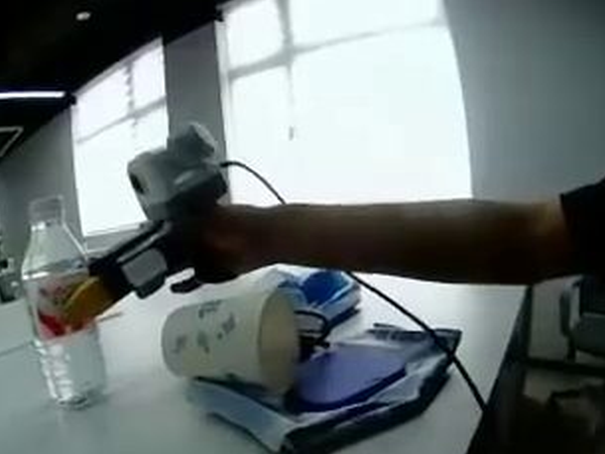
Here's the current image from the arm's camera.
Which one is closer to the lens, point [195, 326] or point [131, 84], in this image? Point [195, 326].
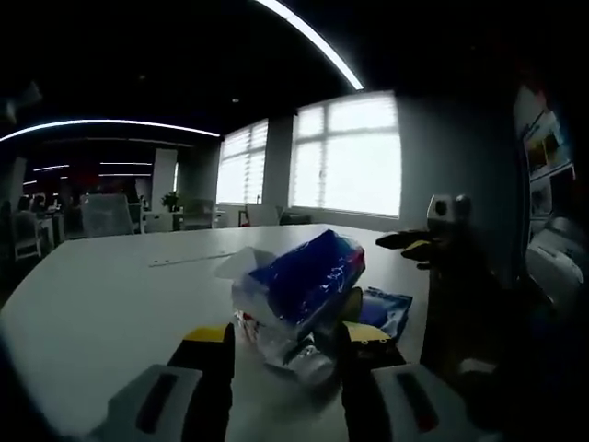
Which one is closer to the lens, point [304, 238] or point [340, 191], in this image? Point [304, 238].
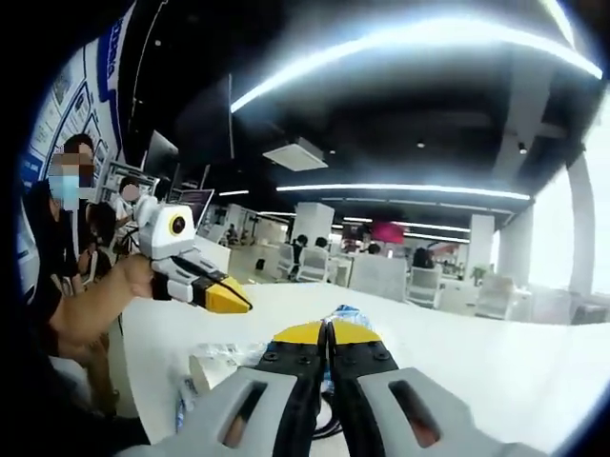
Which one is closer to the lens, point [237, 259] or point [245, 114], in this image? Point [245, 114].
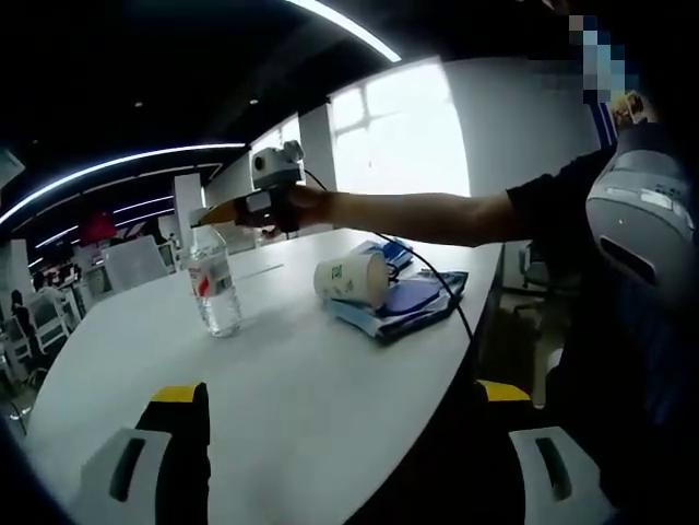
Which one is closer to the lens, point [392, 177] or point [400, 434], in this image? Point [400, 434].
